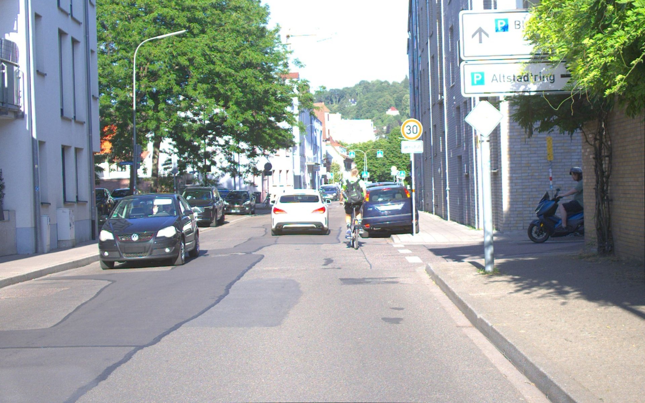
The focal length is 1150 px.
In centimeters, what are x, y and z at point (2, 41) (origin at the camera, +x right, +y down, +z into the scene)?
(-699, -340, 2533)

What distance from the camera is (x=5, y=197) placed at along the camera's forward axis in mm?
25990

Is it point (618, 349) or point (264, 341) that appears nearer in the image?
point (618, 349)

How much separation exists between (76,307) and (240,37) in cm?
4068

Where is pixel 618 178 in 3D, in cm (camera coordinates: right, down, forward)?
(472, -31, 1824)

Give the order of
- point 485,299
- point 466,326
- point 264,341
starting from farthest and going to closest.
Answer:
point 485,299
point 466,326
point 264,341

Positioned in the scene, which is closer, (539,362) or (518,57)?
(539,362)

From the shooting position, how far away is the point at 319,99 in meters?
64.1

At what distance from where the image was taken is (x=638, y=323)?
437 inches

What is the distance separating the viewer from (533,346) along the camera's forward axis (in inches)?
397

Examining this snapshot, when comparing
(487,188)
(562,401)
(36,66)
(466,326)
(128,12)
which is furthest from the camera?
(128,12)

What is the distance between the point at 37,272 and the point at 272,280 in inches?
222

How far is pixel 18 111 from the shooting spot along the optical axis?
26.2m

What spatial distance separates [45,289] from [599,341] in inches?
453

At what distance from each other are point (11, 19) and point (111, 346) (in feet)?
56.6

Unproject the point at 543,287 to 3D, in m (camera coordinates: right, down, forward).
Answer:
(2.88, 1.16, 14.87)

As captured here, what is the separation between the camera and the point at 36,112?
1069 inches

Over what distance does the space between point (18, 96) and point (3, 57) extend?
3.35 feet

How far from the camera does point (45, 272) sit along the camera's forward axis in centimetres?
2208

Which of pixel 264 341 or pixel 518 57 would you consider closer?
pixel 264 341

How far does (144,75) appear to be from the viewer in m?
55.3

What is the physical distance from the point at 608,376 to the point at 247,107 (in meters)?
49.6

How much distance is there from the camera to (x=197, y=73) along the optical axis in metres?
64.1
